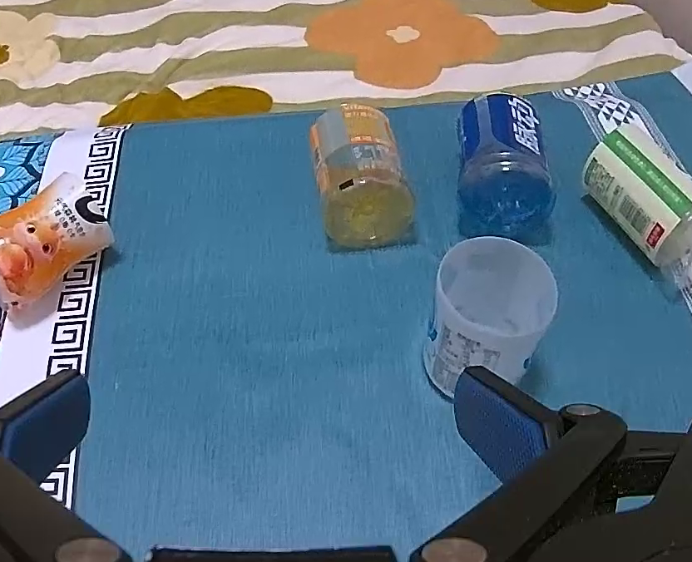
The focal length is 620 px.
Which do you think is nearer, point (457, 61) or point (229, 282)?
point (229, 282)

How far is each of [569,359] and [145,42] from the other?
2.686 ft

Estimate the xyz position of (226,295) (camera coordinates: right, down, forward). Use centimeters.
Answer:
(-7.4, 0.9, 38.1)

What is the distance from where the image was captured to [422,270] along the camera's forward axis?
0.394m

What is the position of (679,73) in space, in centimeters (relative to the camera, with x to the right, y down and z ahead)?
(34.8, -20.2, 54.5)

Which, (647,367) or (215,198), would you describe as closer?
(647,367)

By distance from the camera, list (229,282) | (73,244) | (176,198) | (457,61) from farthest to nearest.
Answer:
(457,61), (176,198), (229,282), (73,244)

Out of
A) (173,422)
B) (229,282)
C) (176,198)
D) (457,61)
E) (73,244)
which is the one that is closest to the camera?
(173,422)

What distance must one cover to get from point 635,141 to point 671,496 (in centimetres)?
36.9

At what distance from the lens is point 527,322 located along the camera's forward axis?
0.314m

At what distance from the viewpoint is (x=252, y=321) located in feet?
1.214

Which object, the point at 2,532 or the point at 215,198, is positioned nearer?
the point at 2,532

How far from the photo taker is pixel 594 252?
1.329ft

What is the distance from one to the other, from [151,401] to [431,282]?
0.605 feet

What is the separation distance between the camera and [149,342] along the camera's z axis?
35.8 cm

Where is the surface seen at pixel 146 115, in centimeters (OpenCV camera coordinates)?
(-26.6, -22.2, 78.5)

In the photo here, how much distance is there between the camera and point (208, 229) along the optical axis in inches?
16.25

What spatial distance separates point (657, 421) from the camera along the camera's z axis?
329 millimetres

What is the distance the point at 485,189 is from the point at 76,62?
0.773m

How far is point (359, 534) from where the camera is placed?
0.295 m

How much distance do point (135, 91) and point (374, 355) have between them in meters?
0.643

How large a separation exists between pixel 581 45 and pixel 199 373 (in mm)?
798

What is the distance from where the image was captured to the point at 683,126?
0.492 meters
